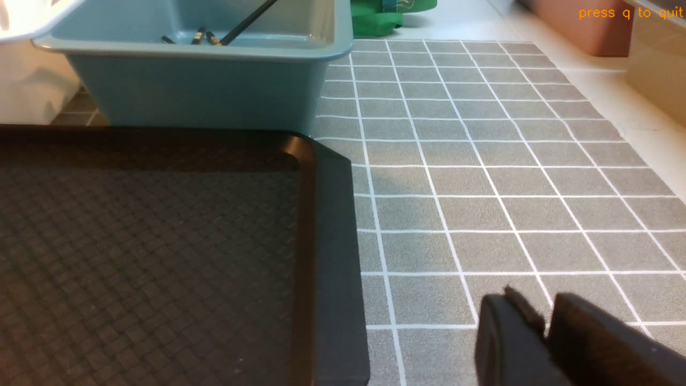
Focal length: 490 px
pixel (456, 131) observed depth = 44.2 centimetres.
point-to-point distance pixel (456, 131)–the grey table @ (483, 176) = 6.9 centimetres.
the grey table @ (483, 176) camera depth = 39.0 centimetres.
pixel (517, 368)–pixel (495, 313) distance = 1.5 centimetres.
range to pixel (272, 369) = 24.9 centimetres.
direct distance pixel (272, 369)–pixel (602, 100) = 43.0 centimetres.
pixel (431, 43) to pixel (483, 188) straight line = 29.2 centimetres.
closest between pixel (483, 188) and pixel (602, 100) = Pixel (483, 188).
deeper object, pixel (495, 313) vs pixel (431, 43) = Pixel (431, 43).
